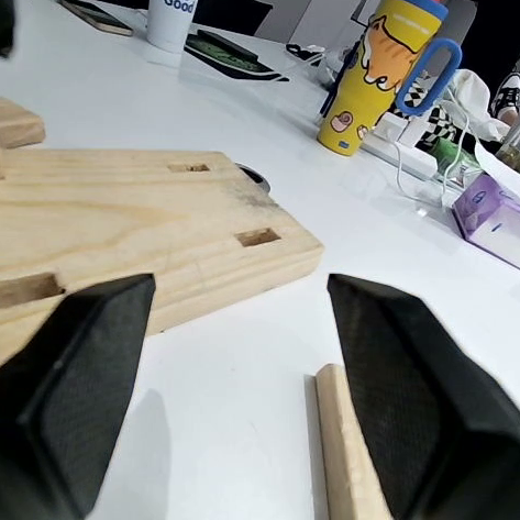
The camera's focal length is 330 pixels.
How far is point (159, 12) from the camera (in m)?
0.57
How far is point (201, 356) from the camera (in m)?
0.16
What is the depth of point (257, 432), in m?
0.15
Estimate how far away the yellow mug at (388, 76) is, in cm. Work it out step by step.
Actual size ≈ 13.0 cm
Opposite edges: (352, 59), (434, 99)
Size in the image = sqrt((434 - 352)^2 + (99 - 59)^2) = 91 px
Distance = focal length * actual size / size in the image = 330 * 13.0 / 91 = 47.1 cm
